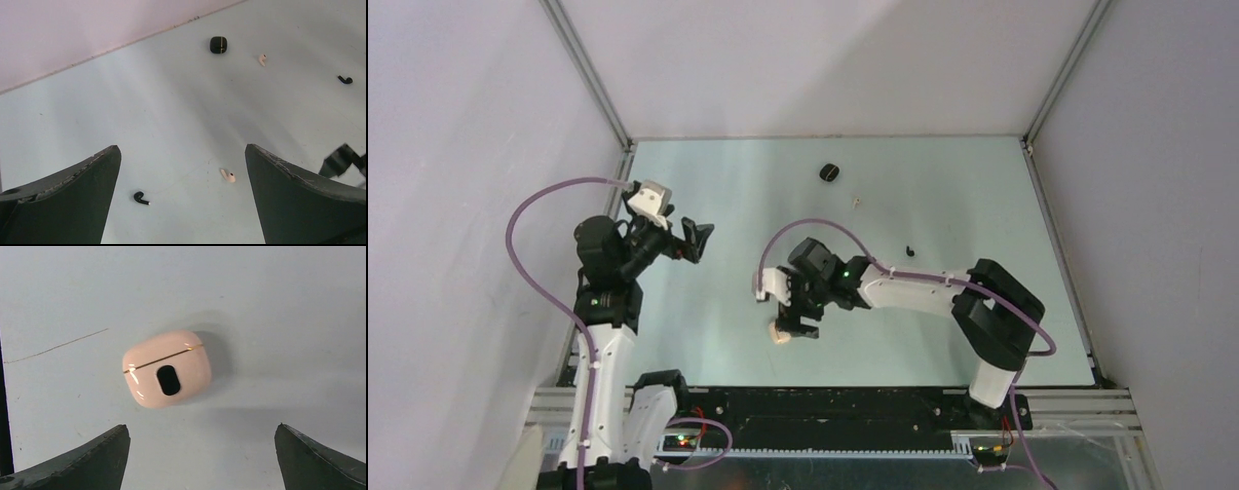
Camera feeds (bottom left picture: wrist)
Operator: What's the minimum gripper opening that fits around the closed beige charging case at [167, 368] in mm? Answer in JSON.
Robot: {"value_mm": 52}
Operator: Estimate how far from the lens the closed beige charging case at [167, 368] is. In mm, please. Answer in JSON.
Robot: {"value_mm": 167}
